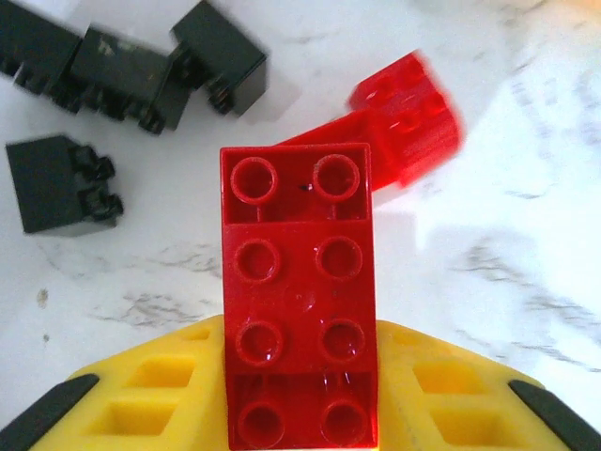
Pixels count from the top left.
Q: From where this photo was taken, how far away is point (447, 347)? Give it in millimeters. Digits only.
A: 76
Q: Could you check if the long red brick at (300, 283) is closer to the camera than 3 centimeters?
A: nope
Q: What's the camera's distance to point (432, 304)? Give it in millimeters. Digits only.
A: 167
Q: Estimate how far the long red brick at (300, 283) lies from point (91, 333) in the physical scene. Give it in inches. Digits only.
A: 4.7
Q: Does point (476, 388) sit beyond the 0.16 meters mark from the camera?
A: nope
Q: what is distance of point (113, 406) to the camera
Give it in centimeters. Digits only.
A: 5.8
